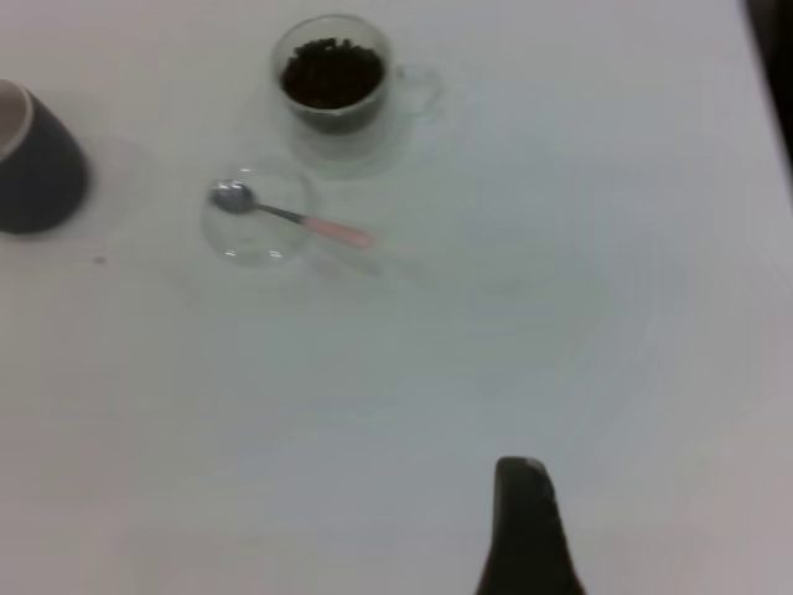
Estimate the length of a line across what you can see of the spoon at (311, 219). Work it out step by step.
Actual size ≈ 13.1 cm
Edge pixels: (211, 191), (373, 237)
Size in the image = √((373 − 211)² + (237 − 191)²) = 168 px
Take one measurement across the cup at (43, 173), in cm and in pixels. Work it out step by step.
Actual size ≈ 9.6 cm
Edge pixels: (43, 105), (43, 231)
Size in the image = 231 − 105 = 126 px
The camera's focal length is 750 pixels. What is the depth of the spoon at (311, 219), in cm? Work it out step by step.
Depth = focal length × actual size / size in the image = 750 × 13.1 / 168 = 58.5 cm
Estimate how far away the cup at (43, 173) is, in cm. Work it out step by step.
Depth = focal length × actual size / size in the image = 750 × 9.6 / 126 = 57.1 cm
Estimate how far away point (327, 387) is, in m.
0.515
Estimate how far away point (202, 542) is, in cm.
48.1
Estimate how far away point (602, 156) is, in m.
0.575
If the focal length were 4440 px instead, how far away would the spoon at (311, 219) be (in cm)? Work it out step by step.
Depth = focal length × actual size / size in the image = 4440 × 13.1 / 168 = 346.2 cm
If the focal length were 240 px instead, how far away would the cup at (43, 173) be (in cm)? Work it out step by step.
Depth = focal length × actual size / size in the image = 240 × 9.6 / 126 = 18.3 cm
